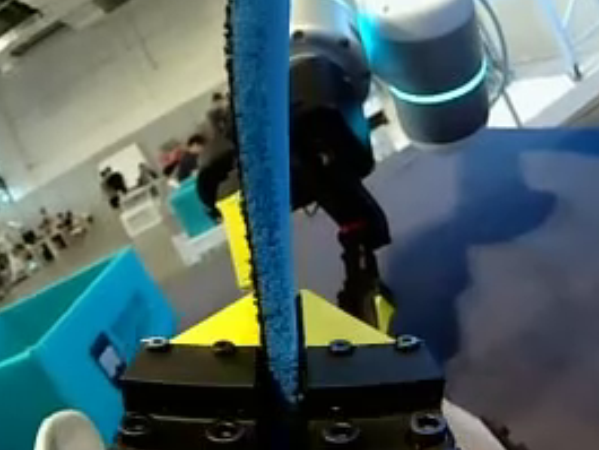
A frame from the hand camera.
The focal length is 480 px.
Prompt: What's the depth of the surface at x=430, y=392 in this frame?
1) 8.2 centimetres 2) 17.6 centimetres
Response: 1)

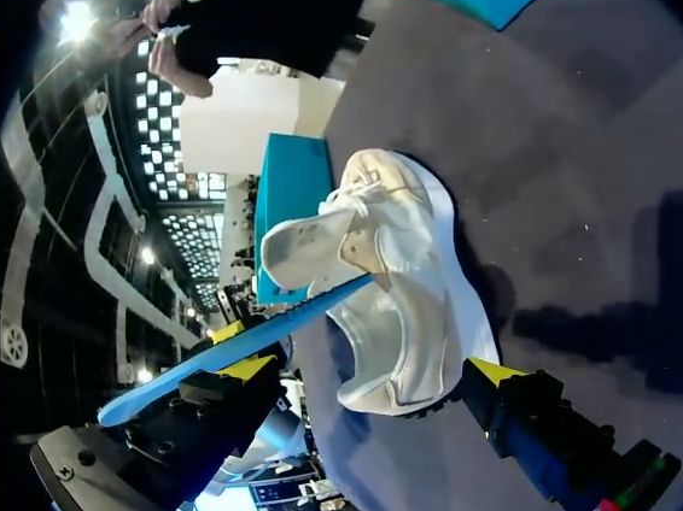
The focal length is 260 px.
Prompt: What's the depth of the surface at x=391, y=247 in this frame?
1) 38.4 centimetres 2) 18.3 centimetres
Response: 2)

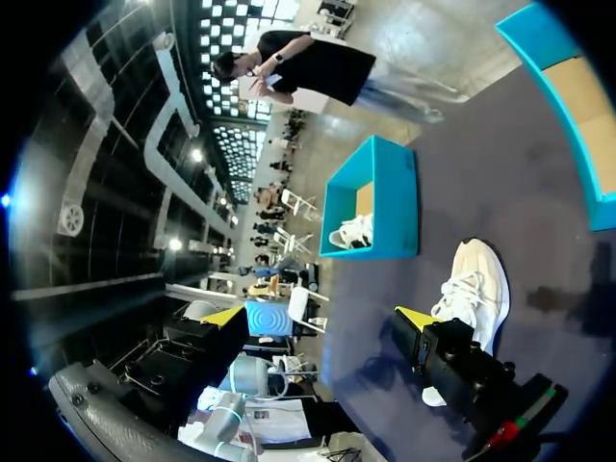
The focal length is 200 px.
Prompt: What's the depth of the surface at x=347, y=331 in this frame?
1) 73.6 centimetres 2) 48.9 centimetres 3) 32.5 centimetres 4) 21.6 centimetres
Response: 1)

